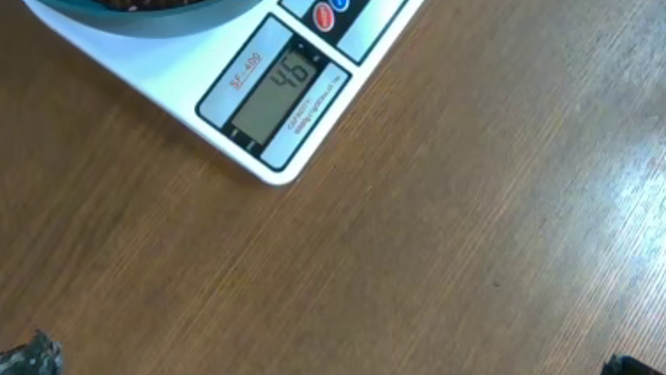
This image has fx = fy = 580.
Seen from the camera, the surface at (232,121) lies at a depth of 29.7 centimeters.
The straight-line distance between the surface at (2,230) and the surface at (188,99) is 11.8 centimeters.
The 3D distance between the surface at (562,15) and the surface at (149,92) comes to 24.6 centimeters.
The distance from the camera to the surface at (562,15) is 34.6 centimeters.
The distance between the lens and the surface at (131,115) is 31.3 centimeters.
Looking through the camera, the surface at (327,241) is about 31.2 centimeters away.
Relative to the camera, the surface at (2,230) sits at a depth of 29.8 centimeters.
